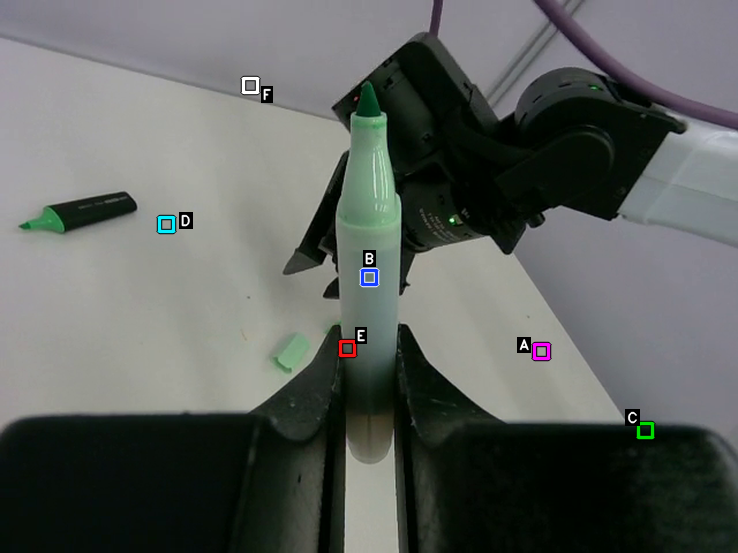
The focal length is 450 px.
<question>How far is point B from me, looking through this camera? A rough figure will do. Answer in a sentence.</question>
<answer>It's roughly 10 centimeters from the lens.</answer>
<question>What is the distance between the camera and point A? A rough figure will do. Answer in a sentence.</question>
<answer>I'd estimate 70 centimeters.</answer>
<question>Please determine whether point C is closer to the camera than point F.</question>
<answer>yep</answer>
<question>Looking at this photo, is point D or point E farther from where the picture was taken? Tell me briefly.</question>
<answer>Point D, I'd say.</answer>
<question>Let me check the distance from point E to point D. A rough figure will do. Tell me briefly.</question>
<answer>~41 centimeters</answer>
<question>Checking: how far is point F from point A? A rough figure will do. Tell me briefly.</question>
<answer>Estimated: 62 centimeters.</answer>
